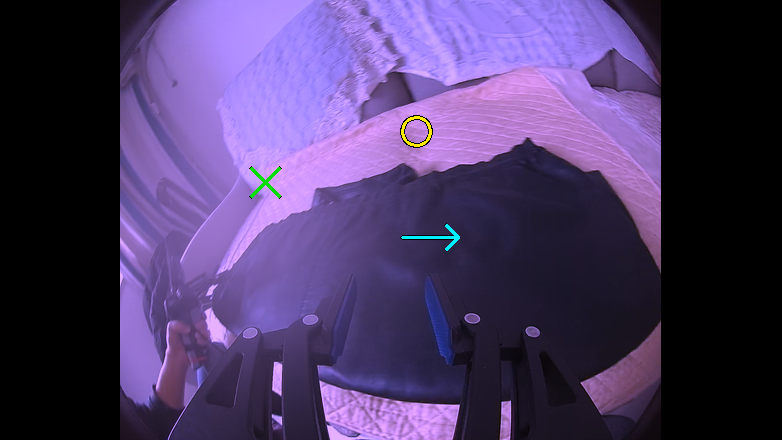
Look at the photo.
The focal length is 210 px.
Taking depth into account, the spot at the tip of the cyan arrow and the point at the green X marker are 712 millimetres apart.
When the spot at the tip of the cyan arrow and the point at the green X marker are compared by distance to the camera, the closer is the spot at the tip of the cyan arrow.
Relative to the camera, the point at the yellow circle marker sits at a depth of 416 millimetres.
